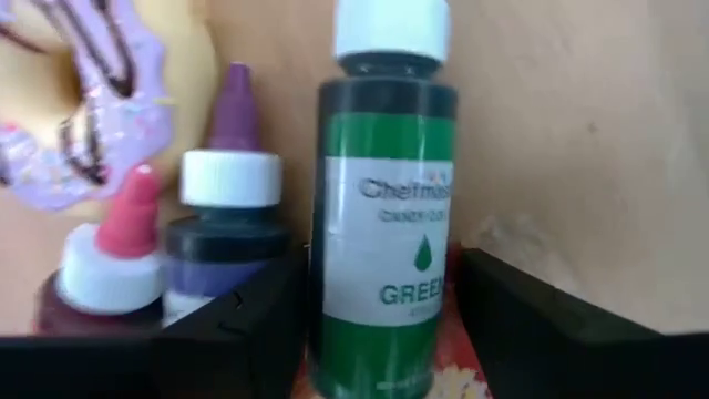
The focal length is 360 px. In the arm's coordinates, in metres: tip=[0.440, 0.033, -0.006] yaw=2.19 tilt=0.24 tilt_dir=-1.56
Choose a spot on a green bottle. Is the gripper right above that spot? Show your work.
Green bottle: at (386, 222)
Where the gripper would land: (387, 259)
Error right in the picture ≈ 0.002 m
Error up in the picture ≈ 0.020 m
Picture right, in the arm's axes = (cos(yaw), sin(yaw)) = (cos(2.19), sin(2.19)) = (-0.580, 0.814)
Picture up, in the arm's axes = (-sin(yaw), cos(yaw)) = (-0.814, -0.580)
Move = error right * picture right + error up * picture up = 0.002 * (-0.580, 0.814) + 0.020 * (-0.814, -0.580) = (-0.017, -0.010) m
New position = tip + move = (0.440, 0.033) + (-0.017, -0.010) = (0.423, 0.023) m
Length of the move = sqrt((-0.017)^2 + (-0.010)^2) = 0.01972 m
Lined up (within 0.02 m)? 0.01972 < 0.02, so yes
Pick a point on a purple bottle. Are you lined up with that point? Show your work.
Purple bottle: at (217, 222)
Where the gripper would land: (387, 259)
Error right in the picture ≈ -0.041 m
Error up in the picture ≈ 0.016 m
Picture right, in the arm's axes = (cos(yaw), sin(yaw)) = (cos(2.19), sin(2.19)) = (-0.580, 0.814)
Picture up, in the arm's axes = (-sin(yaw), cos(yaw)) = (-0.814, -0.580)
Move = error right * picture right + error up * picture up = -0.041 * (-0.580, 0.814) + 0.016 * (-0.814, -0.580) = (0.011, -0.043) m
New position = tip + move = (0.440, 0.033) + (0.011, -0.043) = (0.451, -0.010) m
Length of the move = sqrt(0.011^2 + (-0.043)^2) = 0.044 m
Lined up (within 0.02 m)? 0.044 >= 0.02, so no
